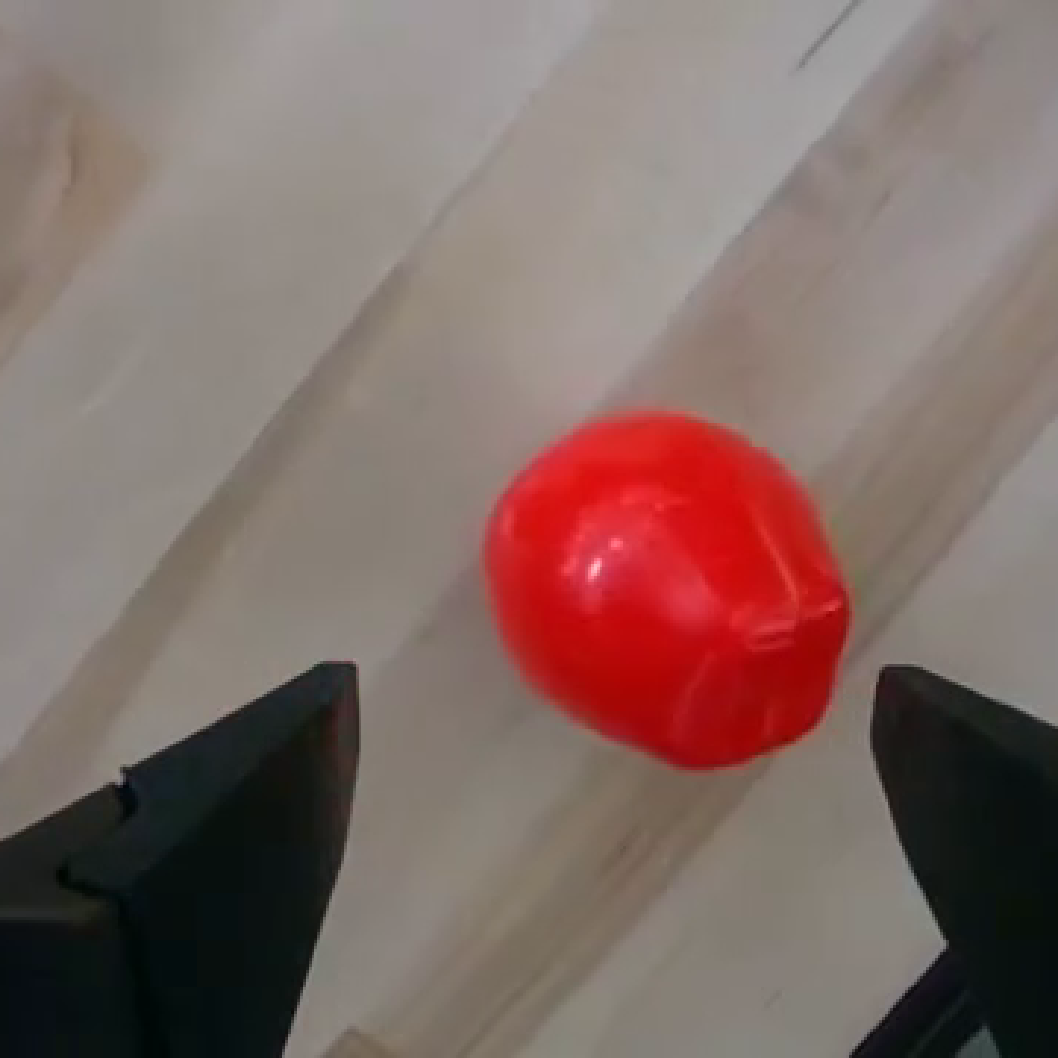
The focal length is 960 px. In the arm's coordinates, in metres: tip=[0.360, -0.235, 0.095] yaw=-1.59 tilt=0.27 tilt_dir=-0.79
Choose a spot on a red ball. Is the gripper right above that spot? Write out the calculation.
Red ball: at (665, 589)
Going straight down, the gripper lands at: (559, 631)
Error right in the image ≈ 0.015 m
Error up in the image ≈ 0.006 m
Image right, in the arm's axes = (cos(yaw), sin(yaw)) = (cos(-1.59), sin(-1.59)) = (-0.019, -1.000)
Image up, in the arm's axes = (-sin(yaw), cos(yaw)) = (1.000, -0.019)
Move = error right * image right + error up * image up = 0.015 * (-0.019, -1.000) + 0.006 * (1.000, -0.019) = (0.006, -0.015) m
New position = tip + move = (0.360, -0.235) + (0.006, -0.015) = (0.366, -0.250) m
Length of the move = sqrt(0.006^2 + (-0.015)^2) = 0.016 m
Lined up (within 0.02 m)? 0.016 < 0.02, so yes
